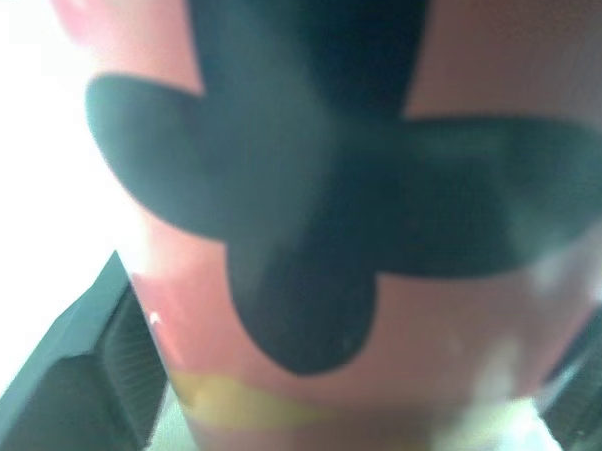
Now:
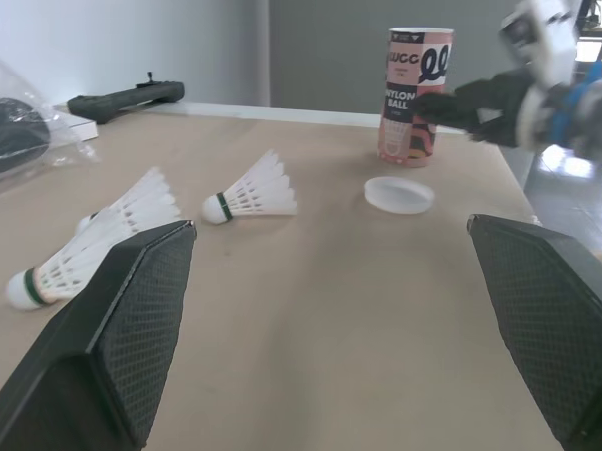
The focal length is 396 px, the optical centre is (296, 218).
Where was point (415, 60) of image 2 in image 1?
out of view
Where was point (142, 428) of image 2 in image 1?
on the gripper
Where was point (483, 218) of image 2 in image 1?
moved
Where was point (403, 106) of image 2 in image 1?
out of view
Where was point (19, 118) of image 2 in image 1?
out of view
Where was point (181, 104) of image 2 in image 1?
out of view
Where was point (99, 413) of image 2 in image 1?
on the gripper
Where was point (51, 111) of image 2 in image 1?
out of view
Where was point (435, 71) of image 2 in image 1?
out of view
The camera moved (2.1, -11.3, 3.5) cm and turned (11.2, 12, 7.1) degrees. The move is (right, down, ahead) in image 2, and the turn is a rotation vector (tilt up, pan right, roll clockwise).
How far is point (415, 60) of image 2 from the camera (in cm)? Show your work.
Match in image 1: out of view, so can't triangulate
Estimated depth ~ 42.3 cm
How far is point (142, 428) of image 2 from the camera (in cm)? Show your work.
Match in image 1: it moves with the camera, so can't triangulate
Estimated depth ~ 6.6 cm
